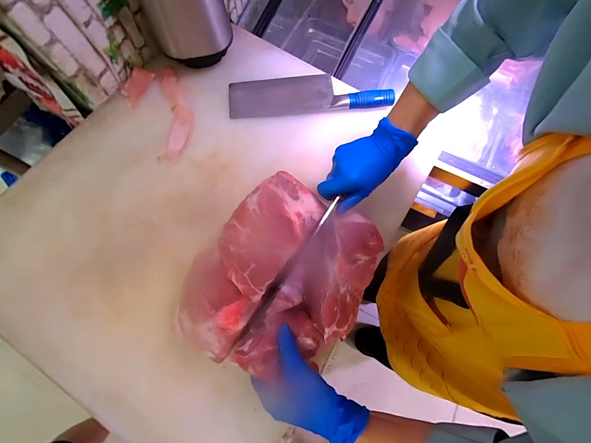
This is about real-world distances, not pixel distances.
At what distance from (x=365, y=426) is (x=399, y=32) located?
1.322 meters

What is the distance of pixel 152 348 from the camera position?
1.370 feet

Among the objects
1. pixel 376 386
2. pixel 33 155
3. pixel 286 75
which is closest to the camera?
pixel 286 75

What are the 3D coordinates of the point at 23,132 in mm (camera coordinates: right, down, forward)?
(-870, -285, 850)

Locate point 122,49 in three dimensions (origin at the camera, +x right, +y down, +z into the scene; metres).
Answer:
(-0.328, -0.326, 0.505)

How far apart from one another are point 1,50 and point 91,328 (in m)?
0.447

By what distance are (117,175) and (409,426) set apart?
21.72 inches

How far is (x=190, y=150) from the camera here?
19.24 inches

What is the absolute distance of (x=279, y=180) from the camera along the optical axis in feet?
1.249

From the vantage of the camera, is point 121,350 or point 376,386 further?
point 376,386

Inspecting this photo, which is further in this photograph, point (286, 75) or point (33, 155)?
point (33, 155)

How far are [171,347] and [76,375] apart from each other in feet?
0.403

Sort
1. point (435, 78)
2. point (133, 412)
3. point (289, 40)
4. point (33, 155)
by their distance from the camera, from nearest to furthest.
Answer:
point (435, 78) < point (133, 412) < point (33, 155) < point (289, 40)

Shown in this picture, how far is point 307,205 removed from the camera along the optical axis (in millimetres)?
365

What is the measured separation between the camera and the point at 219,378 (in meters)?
0.429

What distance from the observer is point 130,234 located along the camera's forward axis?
439 millimetres

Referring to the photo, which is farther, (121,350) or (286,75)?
(286,75)

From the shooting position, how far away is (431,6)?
40.22 inches

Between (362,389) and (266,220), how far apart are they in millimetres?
1071

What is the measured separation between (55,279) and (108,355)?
0.138 m

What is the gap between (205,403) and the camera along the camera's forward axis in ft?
1.337

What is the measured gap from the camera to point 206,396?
0.413 meters

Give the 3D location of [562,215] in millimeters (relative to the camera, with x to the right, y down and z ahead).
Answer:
(199, -4, 198)
